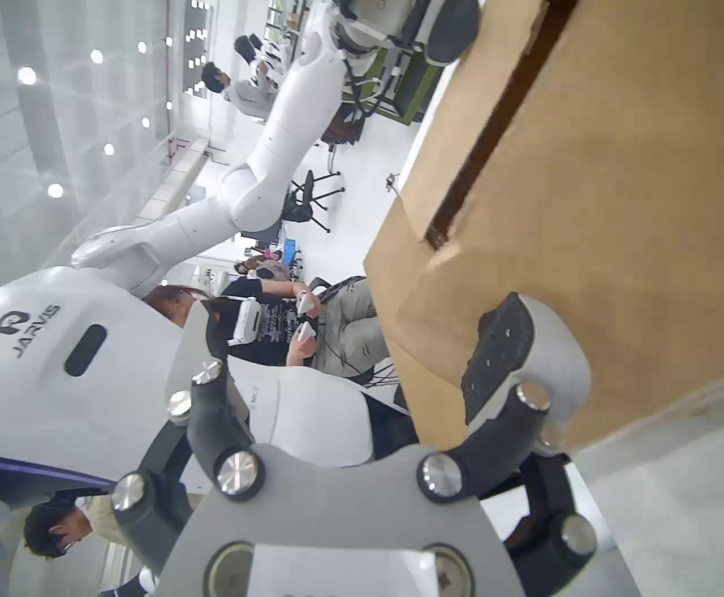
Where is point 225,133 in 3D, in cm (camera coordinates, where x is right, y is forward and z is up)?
(-282.8, 578.8, 339.5)

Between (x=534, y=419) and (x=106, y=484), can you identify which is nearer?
(x=534, y=419)

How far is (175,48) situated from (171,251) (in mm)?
7160

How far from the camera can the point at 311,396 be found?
46.8cm

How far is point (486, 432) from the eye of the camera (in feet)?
0.216

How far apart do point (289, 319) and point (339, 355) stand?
238mm

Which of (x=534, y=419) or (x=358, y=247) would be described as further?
(x=358, y=247)

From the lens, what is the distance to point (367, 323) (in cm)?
100.3

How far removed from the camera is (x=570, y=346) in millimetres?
76

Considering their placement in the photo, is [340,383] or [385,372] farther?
[385,372]

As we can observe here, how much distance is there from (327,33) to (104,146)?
6086 millimetres

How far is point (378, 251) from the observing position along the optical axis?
15.62 inches

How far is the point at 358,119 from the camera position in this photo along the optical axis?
2.810 meters

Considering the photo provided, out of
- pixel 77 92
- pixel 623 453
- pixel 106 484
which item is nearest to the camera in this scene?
pixel 623 453

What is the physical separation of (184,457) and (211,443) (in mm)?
22

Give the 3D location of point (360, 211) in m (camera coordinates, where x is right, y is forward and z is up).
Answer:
(0.055, 2.570, 0.733)

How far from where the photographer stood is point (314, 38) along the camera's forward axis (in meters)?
0.334

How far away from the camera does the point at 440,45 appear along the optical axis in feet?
0.784

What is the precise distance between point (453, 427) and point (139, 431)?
14.08 inches

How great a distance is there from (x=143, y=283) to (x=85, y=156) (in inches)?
219.78

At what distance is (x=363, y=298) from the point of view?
1057 millimetres

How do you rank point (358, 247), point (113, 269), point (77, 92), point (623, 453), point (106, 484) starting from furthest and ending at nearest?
point (77, 92) → point (358, 247) → point (113, 269) → point (106, 484) → point (623, 453)

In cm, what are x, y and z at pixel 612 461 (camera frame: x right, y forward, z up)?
(24.6, 23.3, -16.4)
